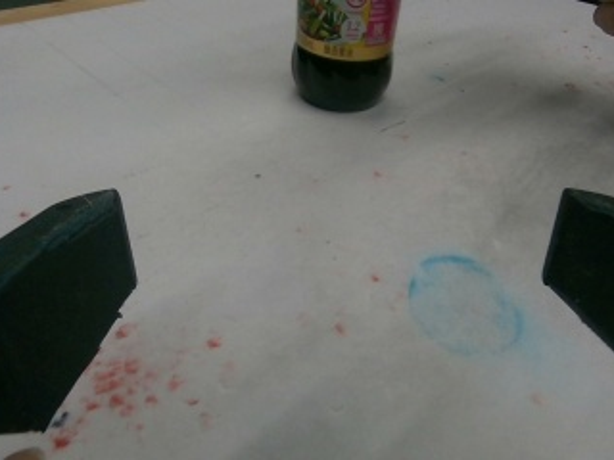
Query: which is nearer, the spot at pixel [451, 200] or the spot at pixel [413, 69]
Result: The spot at pixel [451, 200]
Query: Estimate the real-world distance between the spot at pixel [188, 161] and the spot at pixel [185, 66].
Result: 4.7 inches
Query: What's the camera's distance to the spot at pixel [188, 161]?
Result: 8.7 inches
